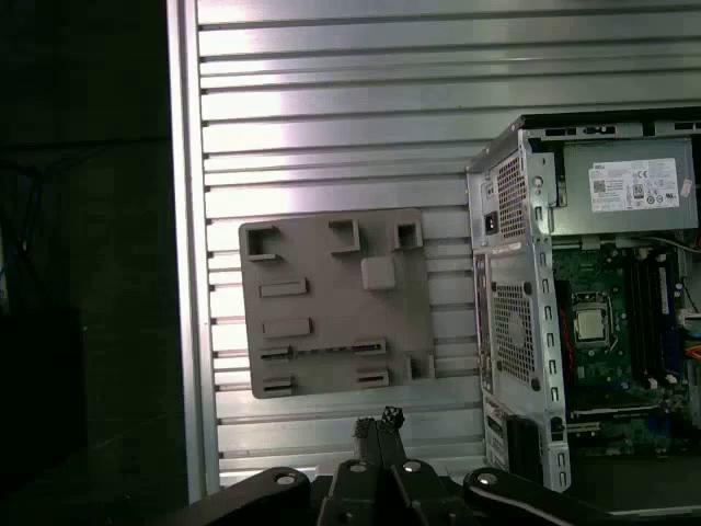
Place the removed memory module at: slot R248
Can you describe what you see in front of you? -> A grey holder with various slots and raised parts lies on a ridged metal surface. To its right is an open desktop computer case showing a green circuit board and a power supply. The tips of a black gripper reach in from the bottom, and the area on the left is dark.
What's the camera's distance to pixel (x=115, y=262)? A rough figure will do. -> 115 cm
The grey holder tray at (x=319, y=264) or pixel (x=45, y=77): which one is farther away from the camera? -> pixel (x=45, y=77)
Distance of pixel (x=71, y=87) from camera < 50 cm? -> no
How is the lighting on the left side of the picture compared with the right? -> Much darker on the left
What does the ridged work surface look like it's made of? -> Metal, probably aluminium
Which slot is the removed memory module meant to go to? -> Slot R248
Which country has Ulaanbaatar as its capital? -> Mongolia
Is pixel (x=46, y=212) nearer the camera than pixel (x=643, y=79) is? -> no
